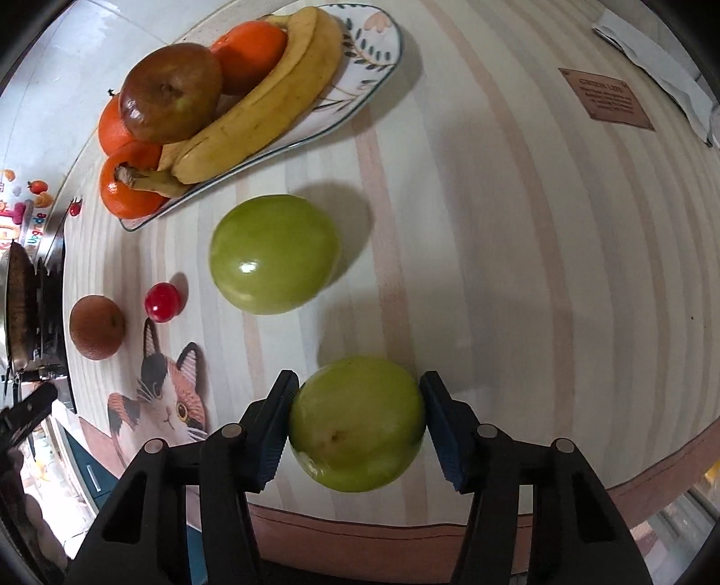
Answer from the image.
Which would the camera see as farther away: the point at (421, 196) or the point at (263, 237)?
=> point at (421, 196)
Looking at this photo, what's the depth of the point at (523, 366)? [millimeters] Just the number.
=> 113
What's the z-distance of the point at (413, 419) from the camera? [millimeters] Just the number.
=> 86
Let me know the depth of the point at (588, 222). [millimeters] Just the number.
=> 101
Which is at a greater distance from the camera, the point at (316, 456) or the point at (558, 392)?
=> point at (558, 392)
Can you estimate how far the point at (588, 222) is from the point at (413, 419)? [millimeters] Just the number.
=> 129
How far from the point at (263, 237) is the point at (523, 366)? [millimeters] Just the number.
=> 127
